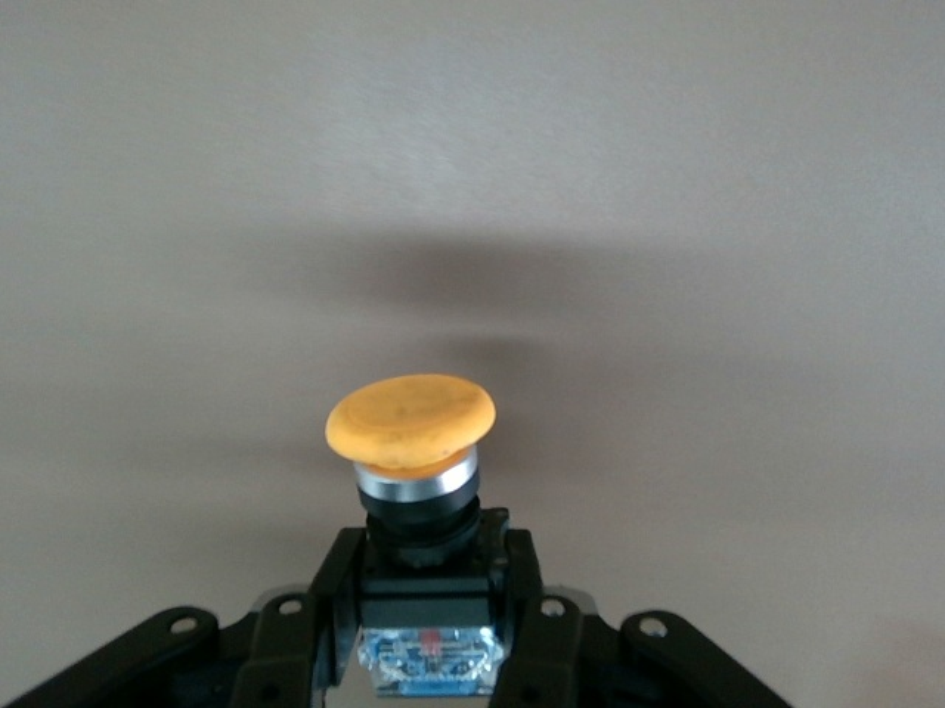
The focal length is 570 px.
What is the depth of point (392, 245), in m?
0.26
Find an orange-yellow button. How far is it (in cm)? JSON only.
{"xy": [402, 427], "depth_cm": 12.7}
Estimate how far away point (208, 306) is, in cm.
26.3
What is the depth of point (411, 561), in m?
0.14
